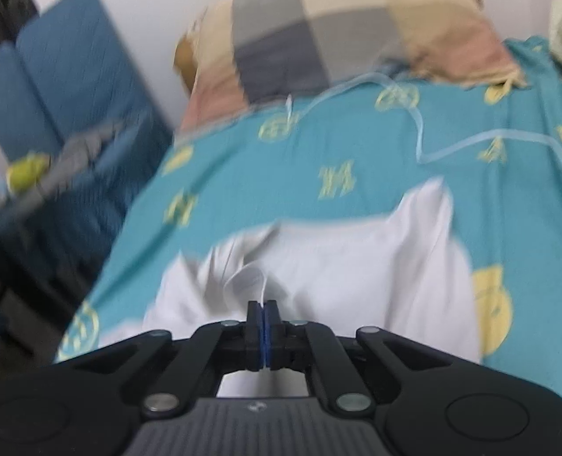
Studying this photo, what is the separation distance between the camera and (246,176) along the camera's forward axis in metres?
0.44

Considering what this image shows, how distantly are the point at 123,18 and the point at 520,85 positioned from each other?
3.540 feet

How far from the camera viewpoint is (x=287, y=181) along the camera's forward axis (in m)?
0.40

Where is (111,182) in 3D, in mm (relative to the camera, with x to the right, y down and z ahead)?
(-408, -113, 715)

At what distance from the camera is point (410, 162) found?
0.35 m

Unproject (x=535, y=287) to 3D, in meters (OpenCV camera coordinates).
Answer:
(0.205, 0.047, 0.202)

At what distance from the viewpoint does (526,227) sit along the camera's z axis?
0.800 ft

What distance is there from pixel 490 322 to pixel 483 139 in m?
0.25

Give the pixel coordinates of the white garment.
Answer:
(342,274)

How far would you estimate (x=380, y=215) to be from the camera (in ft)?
1.01

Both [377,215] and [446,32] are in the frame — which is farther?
[446,32]

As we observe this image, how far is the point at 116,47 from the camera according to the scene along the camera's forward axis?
33.31 inches

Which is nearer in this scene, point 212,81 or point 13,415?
point 13,415

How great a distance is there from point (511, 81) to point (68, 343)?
0.78 m

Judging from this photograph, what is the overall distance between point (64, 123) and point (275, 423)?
1.23 metres

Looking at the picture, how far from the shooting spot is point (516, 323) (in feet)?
0.62

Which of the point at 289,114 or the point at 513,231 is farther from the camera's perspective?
the point at 289,114

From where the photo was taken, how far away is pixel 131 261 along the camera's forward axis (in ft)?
1.20
